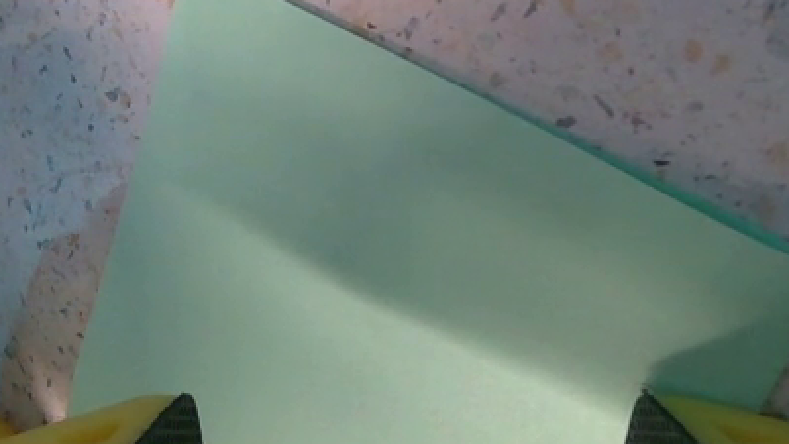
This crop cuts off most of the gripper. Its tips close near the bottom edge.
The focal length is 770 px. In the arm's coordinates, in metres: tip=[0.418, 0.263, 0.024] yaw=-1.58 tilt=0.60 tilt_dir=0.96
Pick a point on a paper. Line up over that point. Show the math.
Paper: pixel (417, 305)
Where the gripper would land: (465, 389)
Gap right in the image ≈ -0.007 m
Gap up in the image ≈ 0.011 m
Image right, in the arm's axes = (cos(yaw), sin(yaw)) = (cos(-1.58), sin(-1.58)) = (-0.009, -1.000)
Image up, in the arm's axes = (-sin(yaw), cos(yaw)) = (1.000, -0.009)
Move = gap right · image right + gap up · image up = -0.007 · (-0.009, -1.000) + 0.011 · (1.000, -0.009) = (0.011, 0.007) m
Target = tip + move = (0.418, 0.263) + (0.011, 0.007) = (0.429, 0.270) m
Distance to move = √(0.011² + 0.007²) = 0.013 m
Lined up before the move (within 0.02 m)? 0.013 < 0.02, so yes
